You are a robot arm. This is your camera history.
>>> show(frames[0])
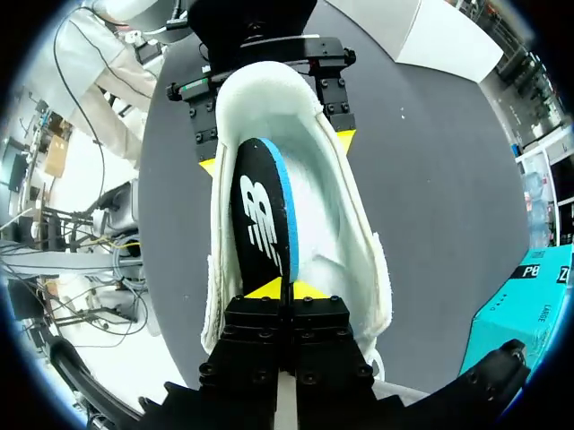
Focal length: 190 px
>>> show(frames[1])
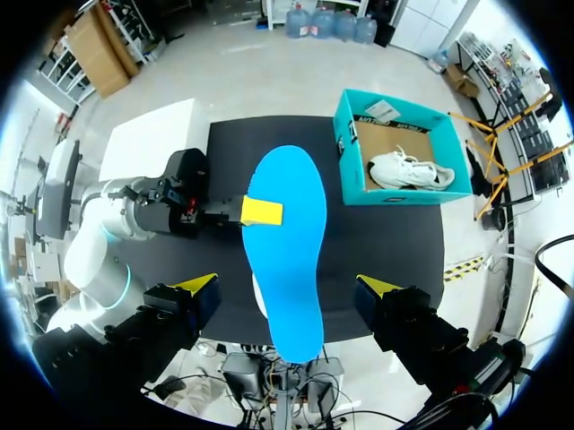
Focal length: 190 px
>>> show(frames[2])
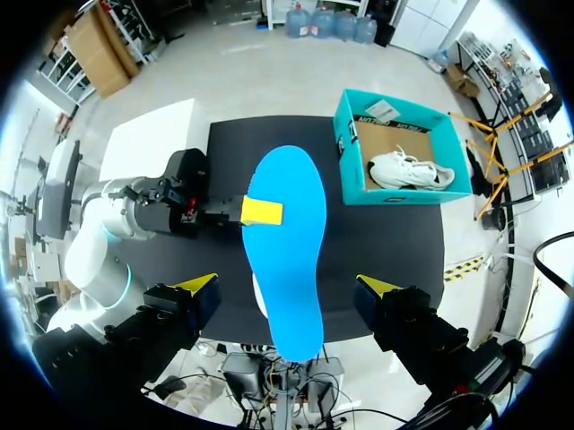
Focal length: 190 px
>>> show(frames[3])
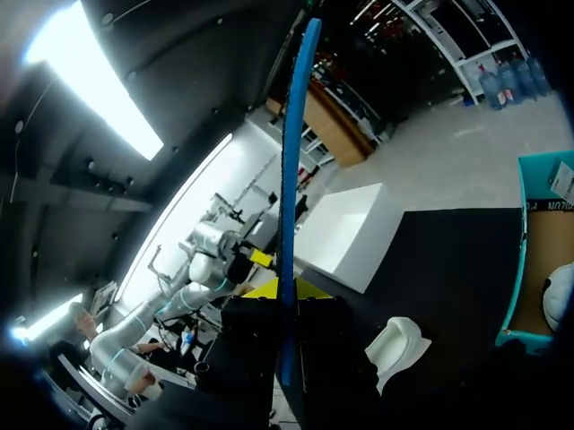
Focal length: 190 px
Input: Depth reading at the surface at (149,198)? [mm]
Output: around 4070 millimeters
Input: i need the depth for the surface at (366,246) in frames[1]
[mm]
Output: around 499 millimeters
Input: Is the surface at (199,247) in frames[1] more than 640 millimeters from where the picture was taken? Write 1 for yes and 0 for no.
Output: 0
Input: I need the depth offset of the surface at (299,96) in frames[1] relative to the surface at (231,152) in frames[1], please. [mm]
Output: around 909 millimeters
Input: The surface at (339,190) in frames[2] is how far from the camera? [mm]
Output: around 524 millimeters
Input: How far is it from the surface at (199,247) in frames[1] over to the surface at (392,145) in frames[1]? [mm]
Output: around 687 millimeters
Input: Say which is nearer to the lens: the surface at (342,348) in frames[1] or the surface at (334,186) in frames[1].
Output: the surface at (334,186) in frames[1]
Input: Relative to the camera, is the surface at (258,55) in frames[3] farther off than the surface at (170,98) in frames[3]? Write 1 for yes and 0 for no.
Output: 1
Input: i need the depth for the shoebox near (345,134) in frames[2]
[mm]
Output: around 445 millimeters
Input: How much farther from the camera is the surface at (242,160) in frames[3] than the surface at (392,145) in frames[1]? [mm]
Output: 4247 millimeters
